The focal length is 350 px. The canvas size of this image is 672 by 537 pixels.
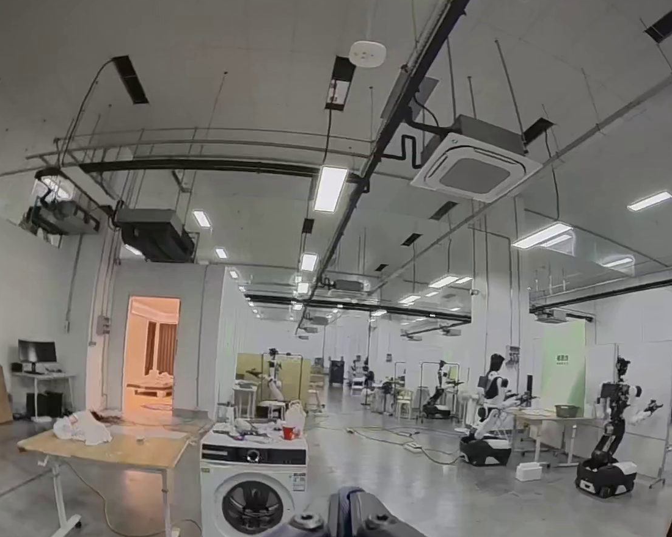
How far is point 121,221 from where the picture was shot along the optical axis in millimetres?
5183

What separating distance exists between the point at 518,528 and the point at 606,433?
1721 mm

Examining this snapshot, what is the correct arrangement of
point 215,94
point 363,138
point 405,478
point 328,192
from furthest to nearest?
point 363,138
point 215,94
point 328,192
point 405,478

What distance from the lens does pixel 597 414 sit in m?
3.077

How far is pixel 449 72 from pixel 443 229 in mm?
5521

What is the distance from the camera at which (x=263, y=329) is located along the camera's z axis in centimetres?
863.8

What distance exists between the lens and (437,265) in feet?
30.824

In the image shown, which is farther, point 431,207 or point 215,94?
point 431,207

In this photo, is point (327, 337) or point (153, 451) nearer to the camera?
point (153, 451)

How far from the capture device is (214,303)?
661.0 centimetres

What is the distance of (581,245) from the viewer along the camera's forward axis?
7.914m

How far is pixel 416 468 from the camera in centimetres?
390.4

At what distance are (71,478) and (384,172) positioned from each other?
725.5cm

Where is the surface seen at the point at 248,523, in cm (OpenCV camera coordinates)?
(-52.5, 141.1, 155.4)

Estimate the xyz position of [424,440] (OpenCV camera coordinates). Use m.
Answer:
(1.617, 3.050, 5.580)

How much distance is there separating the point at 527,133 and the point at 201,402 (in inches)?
304.00

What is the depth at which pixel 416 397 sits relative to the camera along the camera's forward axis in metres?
8.036

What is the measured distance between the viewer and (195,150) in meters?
6.354

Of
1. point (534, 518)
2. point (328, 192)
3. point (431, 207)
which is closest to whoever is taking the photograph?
point (534, 518)

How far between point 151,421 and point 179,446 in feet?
14.247

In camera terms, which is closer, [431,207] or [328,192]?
[328,192]

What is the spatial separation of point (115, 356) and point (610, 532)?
798.2 centimetres

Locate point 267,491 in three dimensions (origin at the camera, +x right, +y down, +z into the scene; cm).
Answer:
(-39.3, 120.1, 160.8)
